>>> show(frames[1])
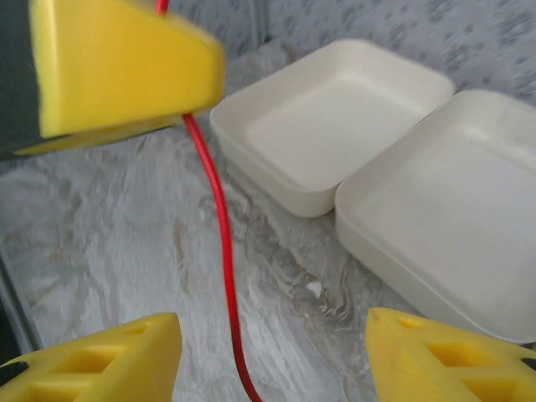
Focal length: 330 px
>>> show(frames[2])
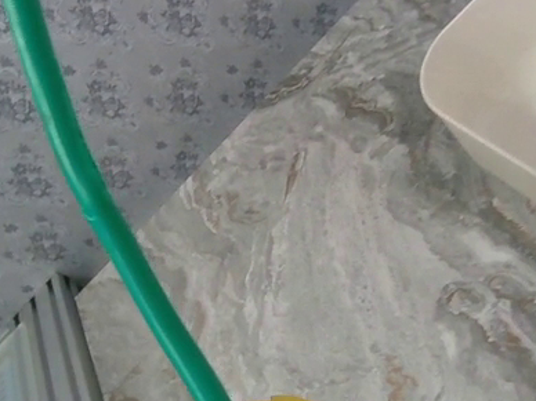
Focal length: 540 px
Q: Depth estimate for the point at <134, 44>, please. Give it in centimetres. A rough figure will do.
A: 54 cm
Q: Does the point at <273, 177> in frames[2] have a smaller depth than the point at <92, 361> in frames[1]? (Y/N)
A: N
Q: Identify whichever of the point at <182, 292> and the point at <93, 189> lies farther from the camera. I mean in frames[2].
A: The point at <182, 292>
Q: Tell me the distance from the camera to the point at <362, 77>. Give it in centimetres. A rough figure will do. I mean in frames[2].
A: 48 cm
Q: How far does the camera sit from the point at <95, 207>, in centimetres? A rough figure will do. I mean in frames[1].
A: 52 cm
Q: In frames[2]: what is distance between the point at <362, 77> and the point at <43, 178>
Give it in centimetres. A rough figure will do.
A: 34 cm
